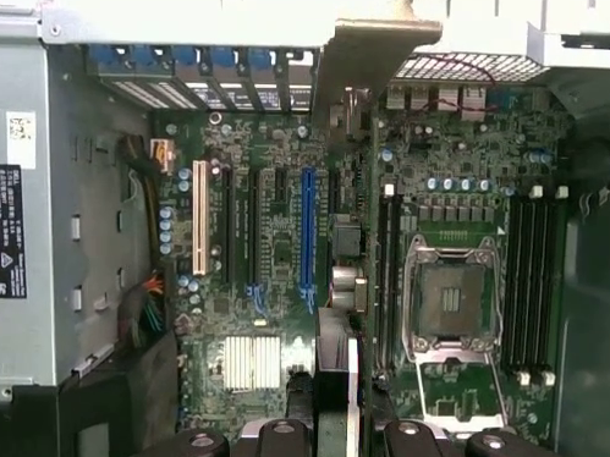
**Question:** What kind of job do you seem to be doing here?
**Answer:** Assembling or servicing a desktop computer

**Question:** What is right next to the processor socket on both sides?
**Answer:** Long black memory slots

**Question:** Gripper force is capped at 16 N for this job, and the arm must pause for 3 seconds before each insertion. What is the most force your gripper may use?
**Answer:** 16 N

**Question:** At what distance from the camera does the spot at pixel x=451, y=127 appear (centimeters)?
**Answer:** About 37.2 centimeters.

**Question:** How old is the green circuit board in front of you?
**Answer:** I can't tell the board's age from this photo.

